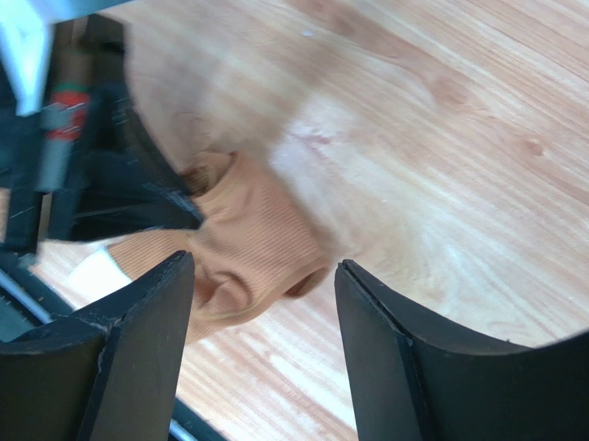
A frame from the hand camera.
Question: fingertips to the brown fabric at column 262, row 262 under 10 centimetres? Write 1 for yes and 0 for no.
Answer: 1

